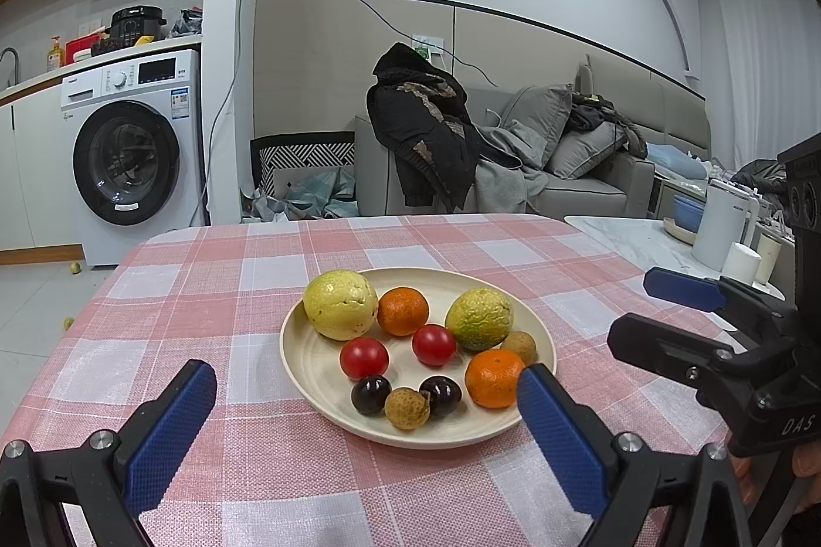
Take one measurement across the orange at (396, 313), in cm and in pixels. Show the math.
Physical size ≈ 4.6 cm
Endpoints: (381, 326), (421, 295)
Size in pixels = sqrt((421 - 381)^2 + (326 - 295)^2) = 51 px
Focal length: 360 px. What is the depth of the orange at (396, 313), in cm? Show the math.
Distance from the camera = focal length * physical size / size in pixels = 360 * 4.6 / 51 = 32.5 cm
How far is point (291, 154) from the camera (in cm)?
205.8
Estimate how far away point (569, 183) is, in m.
1.572
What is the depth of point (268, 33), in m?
1.711
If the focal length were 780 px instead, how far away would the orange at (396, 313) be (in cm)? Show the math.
Distance from the camera = focal length * physical size / size in pixels = 780 * 4.6 / 51 = 70.4 cm
